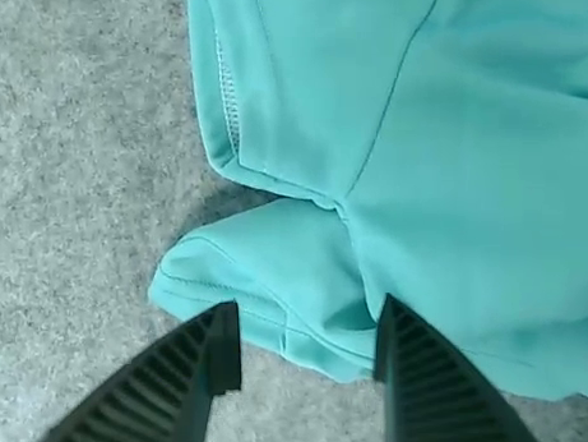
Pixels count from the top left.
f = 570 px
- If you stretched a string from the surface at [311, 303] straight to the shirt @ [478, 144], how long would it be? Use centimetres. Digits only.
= 7.5
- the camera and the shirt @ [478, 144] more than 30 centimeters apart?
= no
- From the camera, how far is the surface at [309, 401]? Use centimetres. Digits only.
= 23.3
